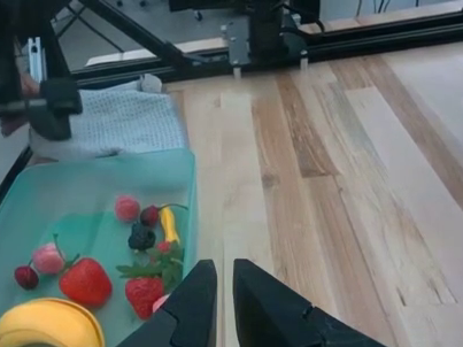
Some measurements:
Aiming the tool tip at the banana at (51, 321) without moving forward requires 11.9 cm left and 13.0 cm down.
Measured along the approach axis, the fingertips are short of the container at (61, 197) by 29.8 cm.
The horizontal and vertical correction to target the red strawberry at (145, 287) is 4.0 cm left and 8.5 cm down.
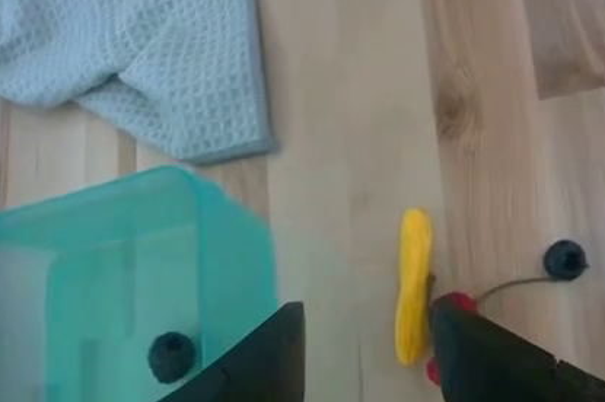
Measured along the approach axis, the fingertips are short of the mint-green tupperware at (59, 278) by 17.3 cm.
